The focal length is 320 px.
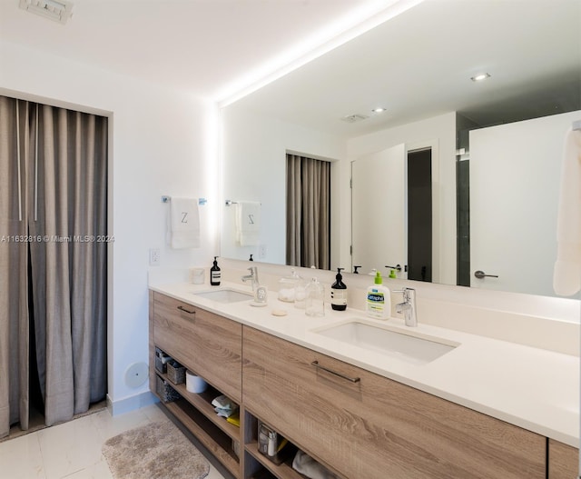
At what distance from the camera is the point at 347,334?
142 centimetres

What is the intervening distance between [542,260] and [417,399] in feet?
2.28

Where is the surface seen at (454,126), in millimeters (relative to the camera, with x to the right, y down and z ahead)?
(675, -464, 1329)

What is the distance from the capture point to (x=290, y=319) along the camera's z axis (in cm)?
145

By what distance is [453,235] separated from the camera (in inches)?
52.6

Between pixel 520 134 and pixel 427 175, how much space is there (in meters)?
0.36

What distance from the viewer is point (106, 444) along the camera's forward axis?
72.9 inches

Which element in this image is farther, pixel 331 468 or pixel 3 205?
pixel 3 205

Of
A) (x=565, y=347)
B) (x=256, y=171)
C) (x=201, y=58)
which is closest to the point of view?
(x=565, y=347)

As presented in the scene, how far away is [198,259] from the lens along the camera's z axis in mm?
2535

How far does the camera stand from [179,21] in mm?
1594

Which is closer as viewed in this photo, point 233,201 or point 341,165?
point 341,165

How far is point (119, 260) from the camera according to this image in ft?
7.06

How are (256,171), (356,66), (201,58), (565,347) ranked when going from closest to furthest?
(565,347), (356,66), (201,58), (256,171)

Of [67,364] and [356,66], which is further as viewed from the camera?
[67,364]

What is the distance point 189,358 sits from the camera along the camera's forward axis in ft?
5.97

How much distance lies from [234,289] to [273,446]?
41.8 inches

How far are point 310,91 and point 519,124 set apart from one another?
3.78 feet

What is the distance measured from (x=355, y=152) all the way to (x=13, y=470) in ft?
7.89

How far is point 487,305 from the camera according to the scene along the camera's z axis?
4.07ft

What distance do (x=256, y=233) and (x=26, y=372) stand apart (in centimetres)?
166

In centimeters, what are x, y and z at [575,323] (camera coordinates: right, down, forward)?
(91, 27, 103)

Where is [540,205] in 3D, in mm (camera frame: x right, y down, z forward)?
(866, -116, 1117)
